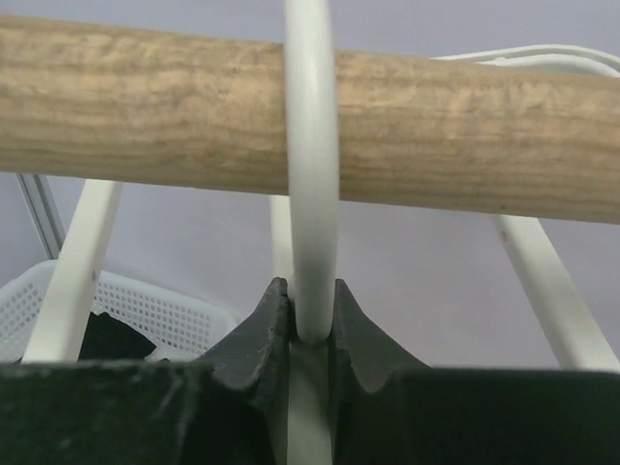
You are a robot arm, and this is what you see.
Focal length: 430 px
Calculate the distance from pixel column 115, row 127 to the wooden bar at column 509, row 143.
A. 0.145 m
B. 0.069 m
B
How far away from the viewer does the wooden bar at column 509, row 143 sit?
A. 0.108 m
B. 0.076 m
B
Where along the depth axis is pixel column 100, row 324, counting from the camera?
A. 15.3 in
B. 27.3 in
B
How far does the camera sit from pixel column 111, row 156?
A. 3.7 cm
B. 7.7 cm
B
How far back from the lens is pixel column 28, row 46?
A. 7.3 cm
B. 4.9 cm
A
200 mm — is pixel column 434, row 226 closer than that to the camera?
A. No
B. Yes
A
